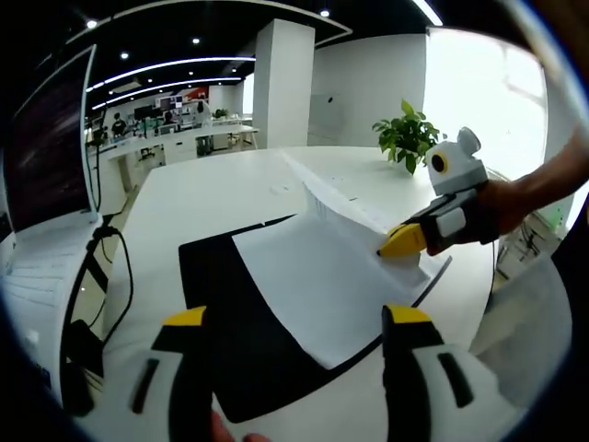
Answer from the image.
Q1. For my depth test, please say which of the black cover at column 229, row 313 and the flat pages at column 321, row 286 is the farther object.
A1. The flat pages

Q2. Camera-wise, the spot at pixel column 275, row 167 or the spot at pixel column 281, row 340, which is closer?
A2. The spot at pixel column 281, row 340

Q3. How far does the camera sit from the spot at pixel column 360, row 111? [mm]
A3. 2587 millimeters

